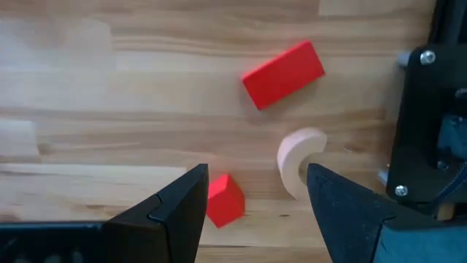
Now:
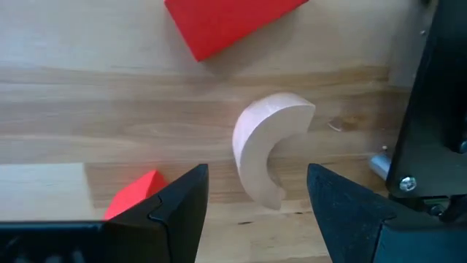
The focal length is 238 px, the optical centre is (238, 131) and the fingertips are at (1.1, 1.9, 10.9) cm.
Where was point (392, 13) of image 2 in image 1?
[383, 76]
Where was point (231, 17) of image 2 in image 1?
[279, 85]
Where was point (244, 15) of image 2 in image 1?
[286, 84]
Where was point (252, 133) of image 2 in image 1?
[288, 152]
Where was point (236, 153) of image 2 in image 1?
[279, 165]
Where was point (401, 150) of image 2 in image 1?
[393, 165]
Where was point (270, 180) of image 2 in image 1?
[303, 183]
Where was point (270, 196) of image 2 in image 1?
[304, 195]
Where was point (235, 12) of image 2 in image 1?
[281, 82]
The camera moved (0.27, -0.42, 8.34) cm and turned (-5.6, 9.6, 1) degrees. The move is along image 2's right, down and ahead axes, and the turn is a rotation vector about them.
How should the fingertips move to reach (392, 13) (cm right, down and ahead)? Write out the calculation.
In image 1: (383, 76)
Lens distortion: small
Corrected for the turn = (383, 76) rotated by (5.6, -9.6, -1) degrees = (335, 54)
Shift in x = 335 - 392 = -57 px
Pixels from centre = 335 - 238 = 97 px
Depth = (focal length × move right - pixels from centre × move ahead) / shift = (238 × 0.27 - 97 × 8.34) / (-57) = (64.26 - 808.98) / (-57) = -744.72 / (-57) = 13.1 cm
Right of the camera ≈ 8.6 cm
Down from the camera ≈ -6.6 cm
Offset = (right, down, depth) - fingertips = (8.6, -6.6, 13.1) - (1.1, 1.9, 10.9) = (7.5, -8.5, 2.2) cm
Would the fingertips close on that exact spot? no
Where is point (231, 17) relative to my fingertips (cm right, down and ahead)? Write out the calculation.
In image 1: (279, 85)
Lens distortion: small
Corrected for the turn = (279, 85) rotated by (5.6, -9.6, -1) degrees = (238, 61)
Shift in y = 61 - 17 = 44 px
Pixels from centre = 61 - 131 = -70 px
Depth = (focal length × move down - pixels from centre × move ahead) / shift = (238 × (-0.42) - (-70) × 8.34) / 44 = (-99.96 - (-583.8)) / 44 = 483.84 / 44 = 11.0 cm
Right of the camera = (x - centre x) × depth / focal length = (231 - 238) × 11.0 / 238 = -0.3 cm
Down from the camera = (y - centre y) × depth / focal length = (17 - 131) × 11.0 / 238 = -5.3 cm
Offset = (right, down, depth) - fingertips = (-0.3, -5.3, 11.0) - (1.1, 1.9, 10.9) = (-1.4, -7.2, 0.1) cm
Would the fingertips close on that exact spot? no
